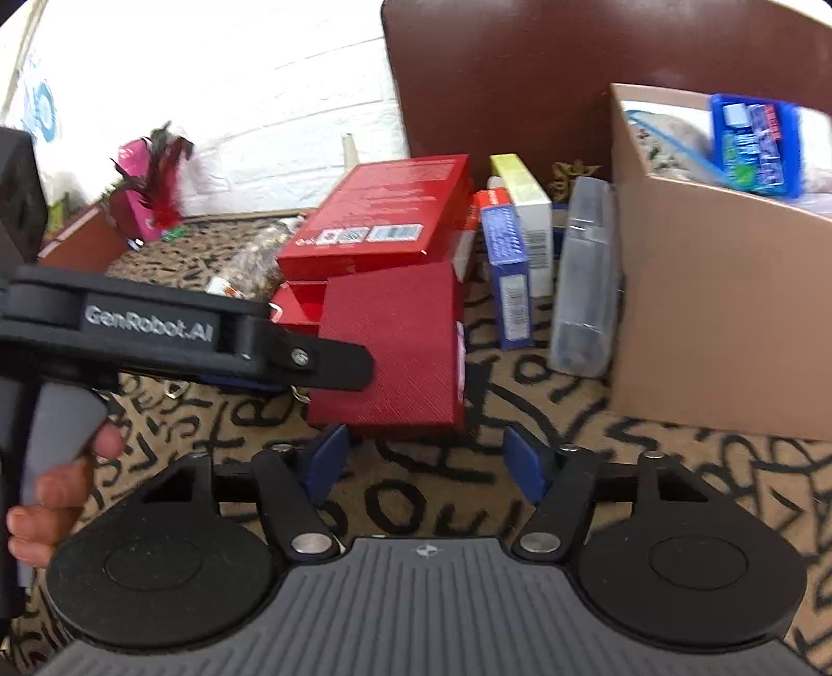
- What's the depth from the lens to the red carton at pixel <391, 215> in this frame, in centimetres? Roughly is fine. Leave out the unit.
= 23
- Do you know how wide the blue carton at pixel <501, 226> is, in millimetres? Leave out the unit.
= 19
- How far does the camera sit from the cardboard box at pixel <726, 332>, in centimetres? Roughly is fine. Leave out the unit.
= 11
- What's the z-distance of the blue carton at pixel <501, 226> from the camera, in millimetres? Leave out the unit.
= 200
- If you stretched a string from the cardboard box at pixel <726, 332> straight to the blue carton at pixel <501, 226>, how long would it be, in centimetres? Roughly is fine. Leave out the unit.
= 13
